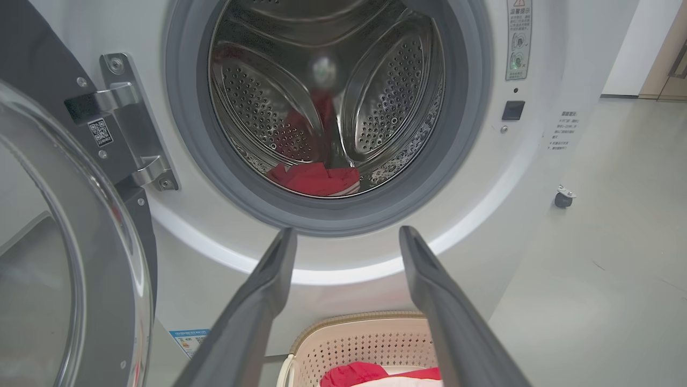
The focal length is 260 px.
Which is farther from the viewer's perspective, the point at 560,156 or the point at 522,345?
the point at 522,345

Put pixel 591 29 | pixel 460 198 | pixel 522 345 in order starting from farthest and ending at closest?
pixel 522 345 → pixel 460 198 → pixel 591 29

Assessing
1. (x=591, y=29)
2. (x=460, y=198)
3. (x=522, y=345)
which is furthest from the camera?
(x=522, y=345)

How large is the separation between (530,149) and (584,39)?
0.391ft

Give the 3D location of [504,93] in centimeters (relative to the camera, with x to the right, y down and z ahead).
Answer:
(17.8, -12.7, 28.8)

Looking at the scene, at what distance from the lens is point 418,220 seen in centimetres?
37.7

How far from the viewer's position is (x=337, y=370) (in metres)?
0.443

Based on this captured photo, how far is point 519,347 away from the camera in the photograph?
60.0cm

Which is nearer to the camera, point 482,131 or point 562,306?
point 482,131

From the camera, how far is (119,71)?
23.9cm

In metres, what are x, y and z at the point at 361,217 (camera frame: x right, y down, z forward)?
(0.024, 0.016, 0.375)

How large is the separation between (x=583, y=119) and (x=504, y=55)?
0.127 metres

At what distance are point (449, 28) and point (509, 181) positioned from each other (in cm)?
19.9

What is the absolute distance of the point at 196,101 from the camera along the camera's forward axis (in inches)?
10.91

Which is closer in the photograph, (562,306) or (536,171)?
(536,171)

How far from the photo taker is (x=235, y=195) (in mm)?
337

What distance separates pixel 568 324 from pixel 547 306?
2.44 inches

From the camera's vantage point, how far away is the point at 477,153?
1.079ft

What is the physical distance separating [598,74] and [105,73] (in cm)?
50.1

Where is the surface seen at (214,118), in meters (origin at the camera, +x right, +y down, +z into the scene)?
(-0.152, -0.102, 0.301)

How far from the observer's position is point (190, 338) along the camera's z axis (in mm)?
430

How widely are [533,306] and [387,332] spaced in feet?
1.685

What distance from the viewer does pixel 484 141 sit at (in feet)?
1.049
